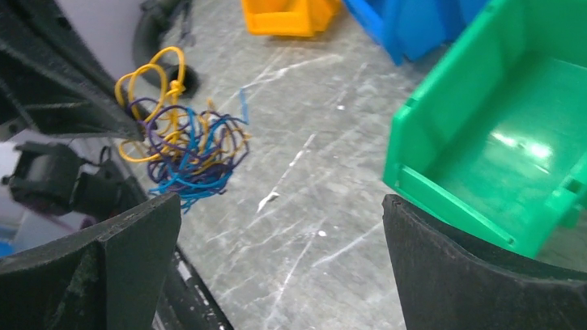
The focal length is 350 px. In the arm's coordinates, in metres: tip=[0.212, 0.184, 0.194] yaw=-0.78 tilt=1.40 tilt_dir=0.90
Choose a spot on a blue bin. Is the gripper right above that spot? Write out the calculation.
Blue bin: pixel (412, 2)
Going straight down, the gripper lands at: (410, 271)
Offset right in the picture ≈ 0.058 m
Offset up in the picture ≈ 0.202 m
Picture right, in the arm's axes = (cos(yaw), sin(yaw)) = (cos(-0.78), sin(-0.78)) = (0.711, -0.703)
Picture up, in the arm's axes = (-sin(yaw), cos(yaw)) = (0.703, 0.711)
Move = offset right × picture right + offset up × picture up = 0.058 × (0.711, -0.703) + 0.202 × (0.703, 0.711) = (0.183, 0.103) m
New position = tip + move = (0.212, 0.184) + (0.183, 0.103) = (0.395, 0.287) m
Distance to move = √(0.183² + 0.103²) = 0.210 m
Lined up (within 0.02 m)? 0.210 ≥ 0.02, so no
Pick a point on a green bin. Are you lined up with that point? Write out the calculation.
Green bin: pixel (510, 133)
Going straight down, the gripper lands at: (410, 271)
Offset right in the picture ≈ 0.098 m
Offset up in the picture ≈ 0.098 m
Picture right, in the arm's axes = (cos(yaw), sin(yaw)) = (cos(-0.78), sin(-0.78)) = (0.711, -0.703)
Picture up, in the arm's axes = (-sin(yaw), cos(yaw)) = (0.703, 0.711)
Move = offset right × picture right + offset up × picture up = 0.098 × (0.711, -0.703) + 0.098 × (0.703, 0.711) = (0.139, 0.001) m
New position = tip + move = (0.212, 0.184) + (0.139, 0.001) = (0.351, 0.185) m
Distance to move = √(0.139² + 0.001²) = 0.139 m
Lined up (within 0.02 m)? 0.139 ≥ 0.02, so no
